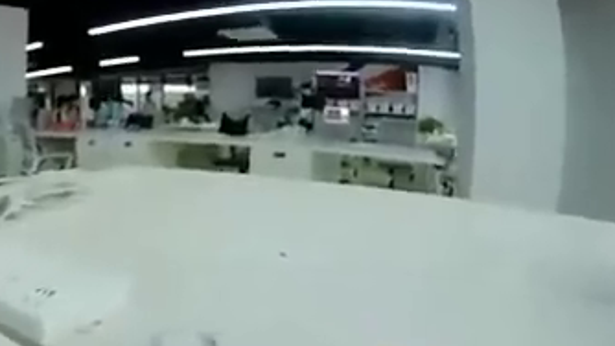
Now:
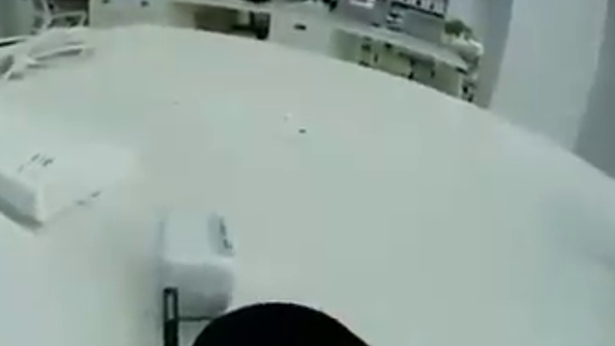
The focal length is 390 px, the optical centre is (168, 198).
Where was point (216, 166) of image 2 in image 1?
[205, 293]
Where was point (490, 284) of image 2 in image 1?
out of view
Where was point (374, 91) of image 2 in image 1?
[352, 204]
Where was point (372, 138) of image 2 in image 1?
[352, 249]
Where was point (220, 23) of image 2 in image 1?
[202, 159]
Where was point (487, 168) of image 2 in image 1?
[465, 251]
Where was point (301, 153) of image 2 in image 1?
[284, 273]
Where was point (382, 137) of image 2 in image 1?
[360, 246]
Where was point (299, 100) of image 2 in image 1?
[280, 225]
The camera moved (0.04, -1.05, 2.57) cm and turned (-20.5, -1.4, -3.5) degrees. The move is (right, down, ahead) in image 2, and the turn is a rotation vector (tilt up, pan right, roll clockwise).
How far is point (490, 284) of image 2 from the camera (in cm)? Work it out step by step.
Same point in image 1: out of view, so can't triangulate
Depth by eye ~ 19.0 cm
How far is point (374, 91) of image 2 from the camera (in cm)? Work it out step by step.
Same point in image 1: (352, 204)
Lens distortion: too large to triangulate
Depth by eye ~ 60.4 cm
